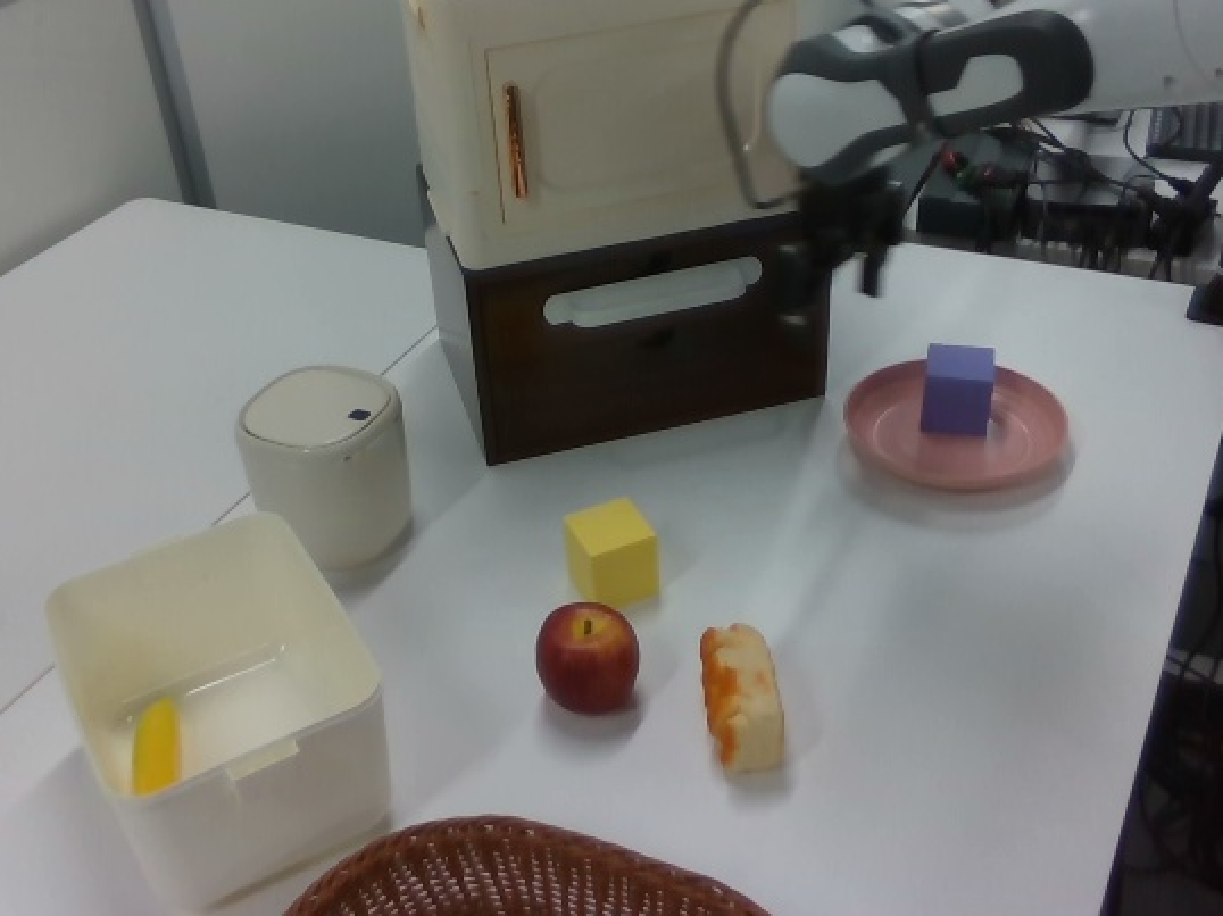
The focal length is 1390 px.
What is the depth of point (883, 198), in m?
1.120
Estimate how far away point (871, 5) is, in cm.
99.8
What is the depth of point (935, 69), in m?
0.846
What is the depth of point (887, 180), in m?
1.116
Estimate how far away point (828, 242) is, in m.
1.142
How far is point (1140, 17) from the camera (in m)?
0.756
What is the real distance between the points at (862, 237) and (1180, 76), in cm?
42.4
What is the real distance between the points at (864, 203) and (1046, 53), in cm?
33.0
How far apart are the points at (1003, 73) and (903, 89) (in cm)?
7.3
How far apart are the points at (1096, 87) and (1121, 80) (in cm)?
1.3
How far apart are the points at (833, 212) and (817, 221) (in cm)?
1.8
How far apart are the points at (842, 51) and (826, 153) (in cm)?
6.8
